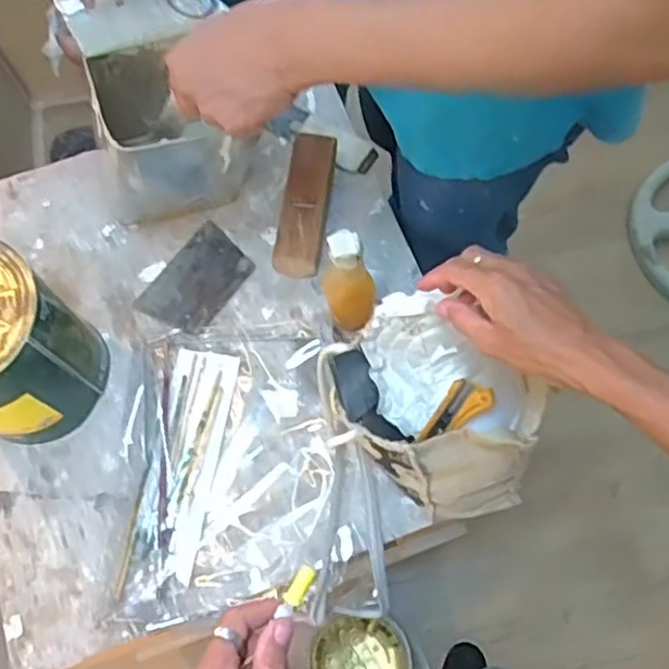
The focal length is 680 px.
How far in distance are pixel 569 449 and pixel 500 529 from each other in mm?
202

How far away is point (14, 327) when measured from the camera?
0.628 m

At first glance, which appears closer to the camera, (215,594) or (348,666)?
(215,594)

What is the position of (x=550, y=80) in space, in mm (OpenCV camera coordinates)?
(135, -159, 428)

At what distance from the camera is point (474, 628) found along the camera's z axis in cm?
128.6

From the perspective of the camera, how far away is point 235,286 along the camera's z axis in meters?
0.849

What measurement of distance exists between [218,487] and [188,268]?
0.897ft

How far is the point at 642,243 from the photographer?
1479 millimetres

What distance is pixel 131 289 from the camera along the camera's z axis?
85.8 centimetres

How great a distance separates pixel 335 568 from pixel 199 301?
0.352 meters

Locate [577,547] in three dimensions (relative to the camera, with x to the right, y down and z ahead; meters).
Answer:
(0.458, 0.403, 1.293)

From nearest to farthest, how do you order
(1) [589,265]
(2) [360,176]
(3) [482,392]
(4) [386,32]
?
(4) [386,32]
(3) [482,392]
(2) [360,176]
(1) [589,265]

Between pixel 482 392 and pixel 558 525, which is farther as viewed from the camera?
pixel 558 525

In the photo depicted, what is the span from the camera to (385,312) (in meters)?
0.663

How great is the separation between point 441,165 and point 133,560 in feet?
1.742

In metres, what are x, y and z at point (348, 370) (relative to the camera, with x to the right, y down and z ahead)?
(0.013, 0.034, 0.648)

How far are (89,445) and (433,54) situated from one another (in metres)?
0.575

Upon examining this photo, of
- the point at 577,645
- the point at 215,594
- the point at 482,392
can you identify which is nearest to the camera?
the point at 482,392

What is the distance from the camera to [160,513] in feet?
2.474

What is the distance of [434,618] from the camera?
128.3cm

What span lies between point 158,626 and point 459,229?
0.543 metres

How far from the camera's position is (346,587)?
0.741 m
